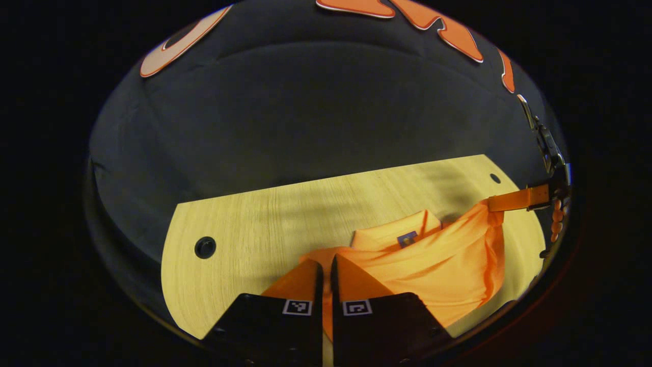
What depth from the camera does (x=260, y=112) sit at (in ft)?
0.728

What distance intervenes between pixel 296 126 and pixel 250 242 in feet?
0.805

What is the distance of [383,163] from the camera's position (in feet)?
1.249

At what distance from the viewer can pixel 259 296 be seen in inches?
2.51

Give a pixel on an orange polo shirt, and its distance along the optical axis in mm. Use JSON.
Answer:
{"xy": [437, 260], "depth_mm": 194}

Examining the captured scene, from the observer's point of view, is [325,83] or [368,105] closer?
[325,83]

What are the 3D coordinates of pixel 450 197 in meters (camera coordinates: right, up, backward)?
(0.309, -0.030, -0.318)

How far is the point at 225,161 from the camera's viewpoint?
0.279 metres

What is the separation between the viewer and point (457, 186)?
343mm

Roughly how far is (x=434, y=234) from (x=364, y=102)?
11.14 inches

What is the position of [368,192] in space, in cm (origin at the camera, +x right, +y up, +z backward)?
(9.1, -1.6, -34.5)

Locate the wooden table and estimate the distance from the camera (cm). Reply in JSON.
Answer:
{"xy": [264, 219], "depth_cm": 29.7}

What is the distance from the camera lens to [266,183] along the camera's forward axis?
0.351m

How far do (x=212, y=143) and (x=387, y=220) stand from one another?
0.367 m

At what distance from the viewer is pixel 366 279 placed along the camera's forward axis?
0.309 ft

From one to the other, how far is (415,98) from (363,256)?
12.96 inches

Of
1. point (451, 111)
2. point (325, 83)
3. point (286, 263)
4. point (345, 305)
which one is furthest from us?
point (451, 111)

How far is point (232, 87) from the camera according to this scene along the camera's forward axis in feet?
0.566

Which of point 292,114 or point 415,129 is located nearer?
point 292,114
